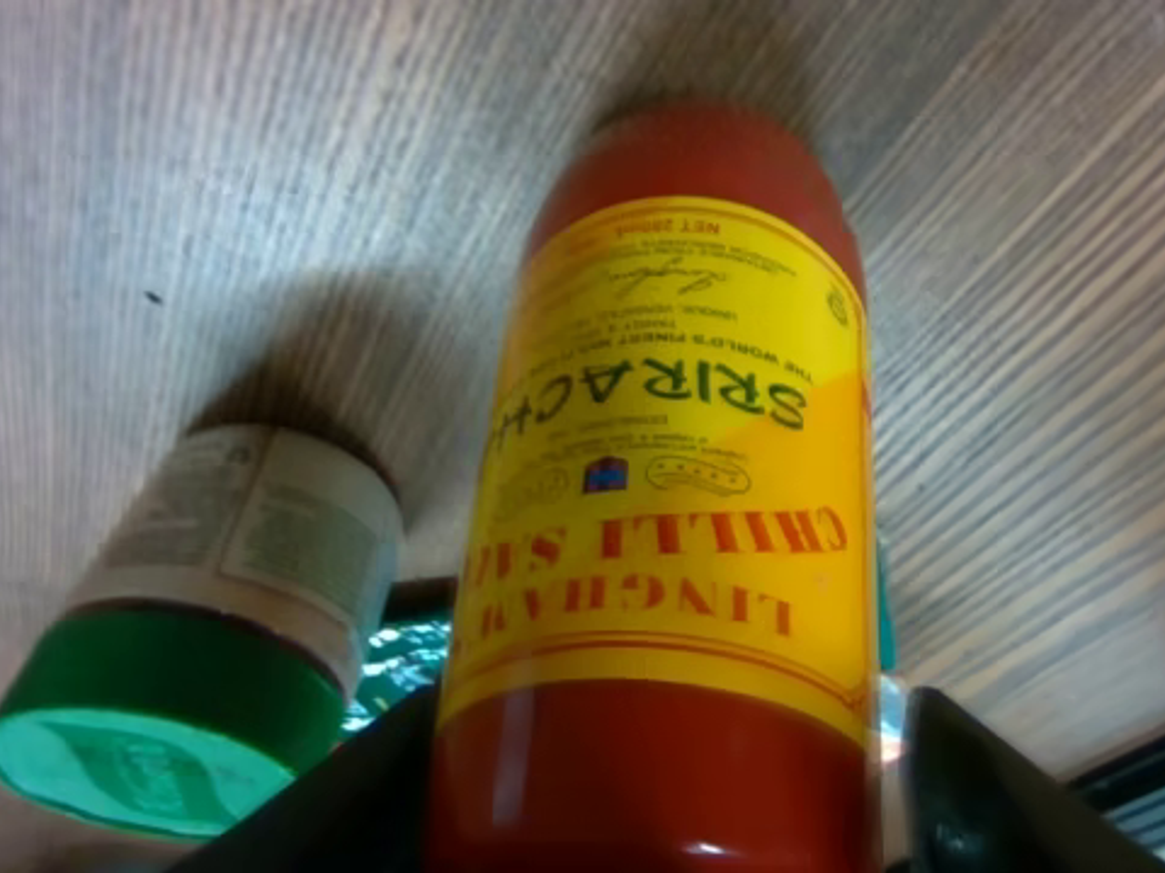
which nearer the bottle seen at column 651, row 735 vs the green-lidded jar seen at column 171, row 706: The bottle.
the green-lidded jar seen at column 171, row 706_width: 2.5 inches.
